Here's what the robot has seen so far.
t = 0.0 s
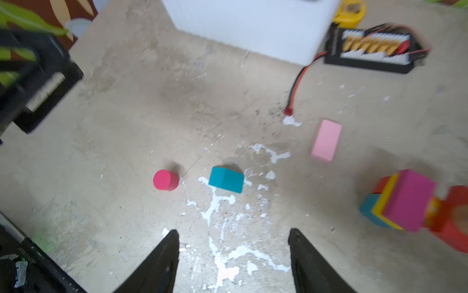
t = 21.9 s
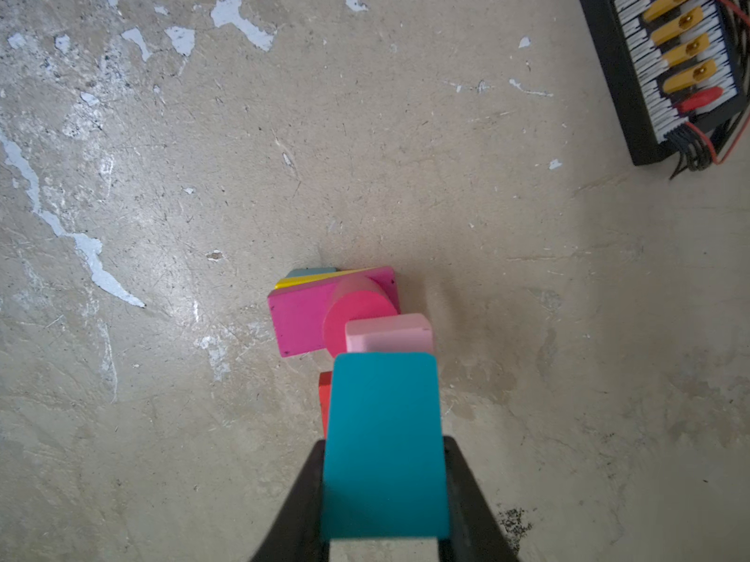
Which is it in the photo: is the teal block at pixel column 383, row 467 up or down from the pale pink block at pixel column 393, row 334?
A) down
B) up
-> A
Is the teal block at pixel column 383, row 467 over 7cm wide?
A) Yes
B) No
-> B
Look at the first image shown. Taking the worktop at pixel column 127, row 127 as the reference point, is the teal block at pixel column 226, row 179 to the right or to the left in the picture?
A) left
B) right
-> B
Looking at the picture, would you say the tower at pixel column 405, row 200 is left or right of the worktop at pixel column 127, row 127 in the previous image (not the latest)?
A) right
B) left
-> A
